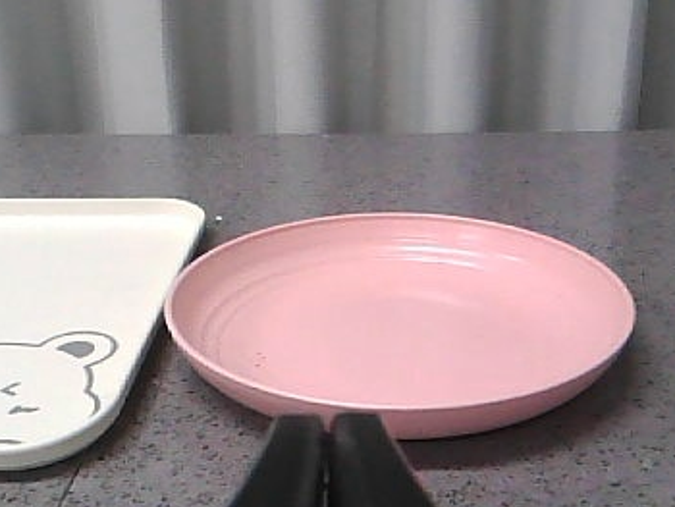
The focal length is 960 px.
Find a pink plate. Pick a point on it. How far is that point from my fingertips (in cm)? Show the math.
Where the fingertips would meet: pixel (330, 487), depth ≈ 12.0 cm
Pink plate: pixel (448, 324), depth ≈ 42.6 cm
Forward = object depth − fingertip depth = 42.6 − 12.0 = 30.6 cm
Right of the fingertips ≈ 5.3 cm
Down from the fingertips ≈ 0.4 cm
Total distance = √(forward² + right² + down²) = √(30.6² + 5.3² + 0.4²) = 31.1 cm
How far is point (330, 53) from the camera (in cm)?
76.9
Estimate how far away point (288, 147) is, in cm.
73.6
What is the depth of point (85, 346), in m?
0.417
